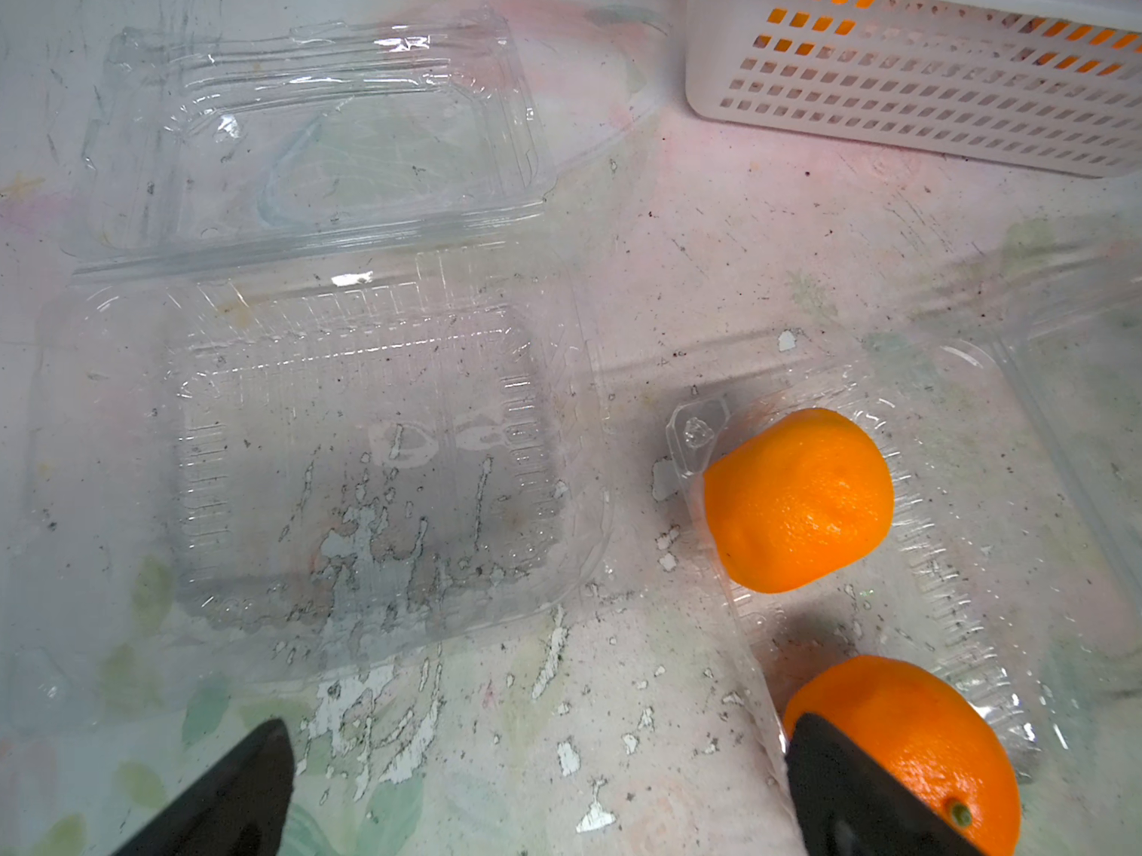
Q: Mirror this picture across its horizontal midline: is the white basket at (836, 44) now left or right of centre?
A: Right
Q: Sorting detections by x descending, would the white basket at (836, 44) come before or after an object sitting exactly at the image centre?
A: Before
